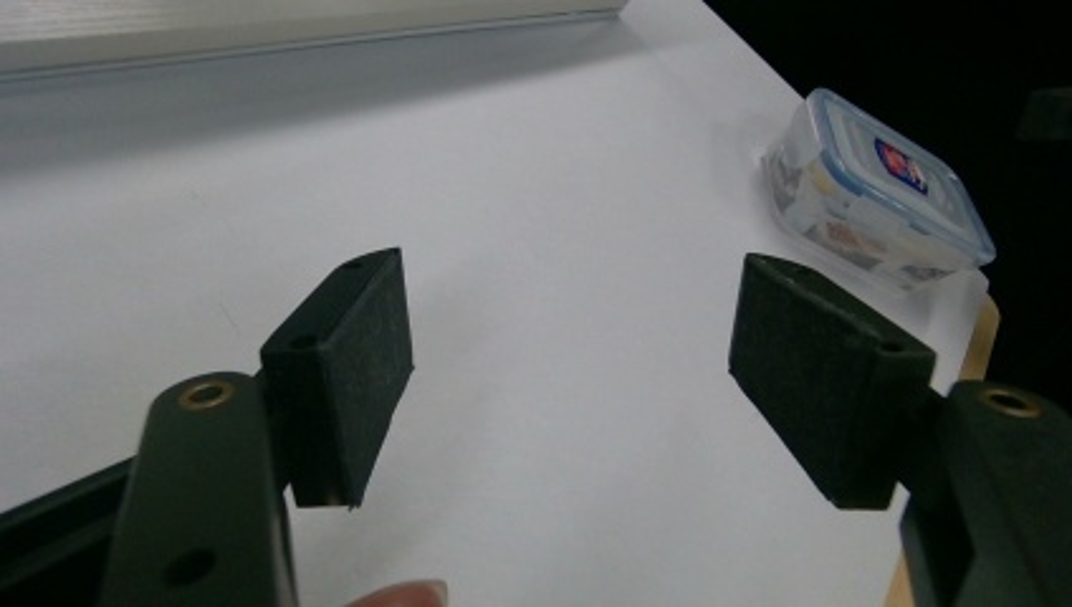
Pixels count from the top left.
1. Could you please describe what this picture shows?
Two dark gripper jaws are held over a mostly empty white surface, with a clear plastic container with a blue-edged lid near the right-hand edge.
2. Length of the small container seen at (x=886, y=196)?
Estimated 13.3cm.
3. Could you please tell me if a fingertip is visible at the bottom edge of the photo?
Yes, it is.
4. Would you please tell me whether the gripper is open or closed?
The gripper is open.
